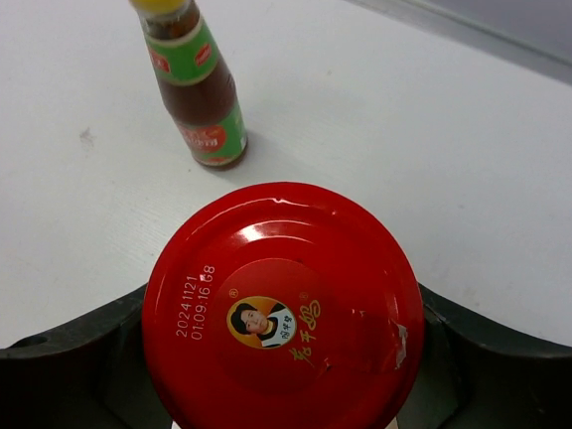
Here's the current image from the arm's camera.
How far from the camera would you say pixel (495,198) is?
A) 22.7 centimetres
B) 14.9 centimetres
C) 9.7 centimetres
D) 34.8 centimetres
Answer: D
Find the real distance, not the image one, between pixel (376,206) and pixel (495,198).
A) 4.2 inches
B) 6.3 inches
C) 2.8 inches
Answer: A
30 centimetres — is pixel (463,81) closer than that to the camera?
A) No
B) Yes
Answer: A
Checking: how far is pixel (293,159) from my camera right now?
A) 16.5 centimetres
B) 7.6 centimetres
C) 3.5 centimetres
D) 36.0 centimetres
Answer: D
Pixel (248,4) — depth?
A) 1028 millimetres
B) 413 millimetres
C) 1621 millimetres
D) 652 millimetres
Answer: B
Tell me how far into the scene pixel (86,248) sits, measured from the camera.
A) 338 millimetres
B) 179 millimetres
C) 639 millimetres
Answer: A
